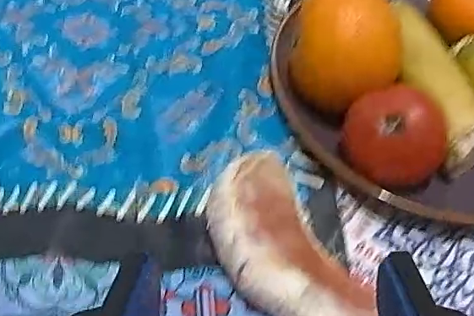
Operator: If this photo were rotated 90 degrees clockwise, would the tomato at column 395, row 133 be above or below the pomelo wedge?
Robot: below
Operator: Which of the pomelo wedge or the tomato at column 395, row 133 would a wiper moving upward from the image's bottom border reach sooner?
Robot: the pomelo wedge
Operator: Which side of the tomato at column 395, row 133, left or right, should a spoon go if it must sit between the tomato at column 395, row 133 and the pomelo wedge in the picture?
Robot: left
